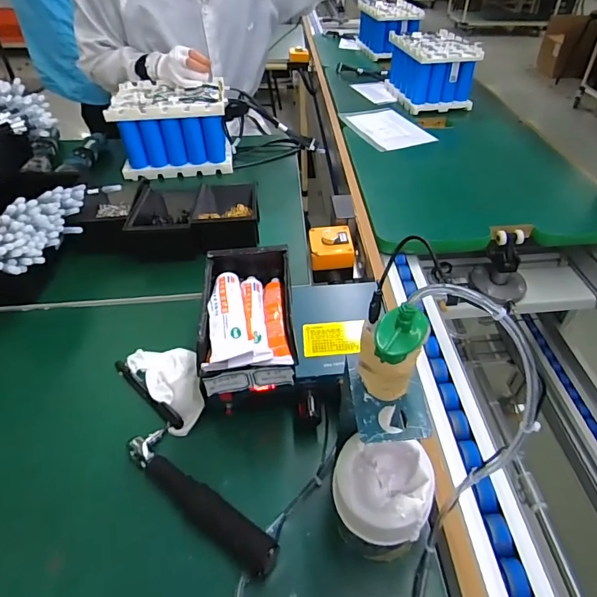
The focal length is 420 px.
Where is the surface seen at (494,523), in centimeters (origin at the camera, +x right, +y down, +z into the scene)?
(19.4, 21.7, 42.9)

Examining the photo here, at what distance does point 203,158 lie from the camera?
36.62 inches

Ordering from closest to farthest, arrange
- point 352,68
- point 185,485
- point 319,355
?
point 185,485 < point 319,355 < point 352,68

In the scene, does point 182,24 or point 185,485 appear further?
point 182,24

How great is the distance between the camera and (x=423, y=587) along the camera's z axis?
407 millimetres

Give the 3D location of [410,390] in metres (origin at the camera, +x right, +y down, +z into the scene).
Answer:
(0.083, 0.066, 0.314)

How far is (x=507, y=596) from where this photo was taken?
0.390m

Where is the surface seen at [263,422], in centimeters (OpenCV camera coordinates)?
(-3.9, 14.6, 54.1)

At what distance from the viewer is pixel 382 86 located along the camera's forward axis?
116.9 cm

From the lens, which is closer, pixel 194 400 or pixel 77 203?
pixel 194 400

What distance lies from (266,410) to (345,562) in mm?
183

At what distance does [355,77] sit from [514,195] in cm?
62.7

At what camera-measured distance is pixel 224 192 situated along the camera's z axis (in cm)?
84.1

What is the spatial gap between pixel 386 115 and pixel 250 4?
432 mm

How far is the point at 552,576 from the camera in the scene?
726mm

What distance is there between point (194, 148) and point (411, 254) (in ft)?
1.747

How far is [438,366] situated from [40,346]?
0.538m

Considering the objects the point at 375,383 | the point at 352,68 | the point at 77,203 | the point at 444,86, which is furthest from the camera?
the point at 352,68

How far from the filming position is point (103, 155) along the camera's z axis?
1.016m

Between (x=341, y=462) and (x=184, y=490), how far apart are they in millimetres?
174

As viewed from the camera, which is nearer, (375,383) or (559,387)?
(375,383)

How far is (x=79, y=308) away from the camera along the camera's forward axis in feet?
2.128

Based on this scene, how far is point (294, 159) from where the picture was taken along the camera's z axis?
39.41 inches
